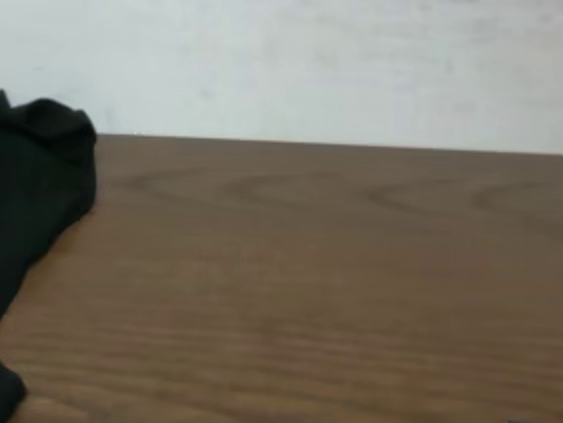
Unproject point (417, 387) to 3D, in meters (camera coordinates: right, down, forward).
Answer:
(0.071, 0.094, 0.359)

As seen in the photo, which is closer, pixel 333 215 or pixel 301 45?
pixel 333 215

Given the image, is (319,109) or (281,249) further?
(319,109)

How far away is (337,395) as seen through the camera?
1.130 ft

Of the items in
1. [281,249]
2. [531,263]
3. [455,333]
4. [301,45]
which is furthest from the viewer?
[301,45]

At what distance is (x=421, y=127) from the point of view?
646 millimetres

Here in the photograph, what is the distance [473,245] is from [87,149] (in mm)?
311

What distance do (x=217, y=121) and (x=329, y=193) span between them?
0.447 feet

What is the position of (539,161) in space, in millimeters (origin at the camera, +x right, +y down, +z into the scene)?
(241, -47, 661)

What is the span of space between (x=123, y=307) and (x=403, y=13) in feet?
1.205

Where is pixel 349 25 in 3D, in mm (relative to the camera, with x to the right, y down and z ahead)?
(56, -162, 586)

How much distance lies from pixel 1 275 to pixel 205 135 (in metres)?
0.278

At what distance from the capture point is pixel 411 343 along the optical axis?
391 mm

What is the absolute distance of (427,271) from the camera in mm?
465

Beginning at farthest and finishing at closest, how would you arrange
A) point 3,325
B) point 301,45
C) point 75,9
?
1. point 301,45
2. point 75,9
3. point 3,325

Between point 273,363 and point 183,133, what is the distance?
0.311 meters

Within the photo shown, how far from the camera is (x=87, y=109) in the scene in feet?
1.919

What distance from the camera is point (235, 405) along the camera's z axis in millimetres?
327

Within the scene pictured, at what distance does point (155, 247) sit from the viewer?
0.442 m

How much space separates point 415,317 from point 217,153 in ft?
0.826

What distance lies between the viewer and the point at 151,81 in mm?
582

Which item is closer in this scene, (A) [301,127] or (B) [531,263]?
(B) [531,263]

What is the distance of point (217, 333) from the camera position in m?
0.373
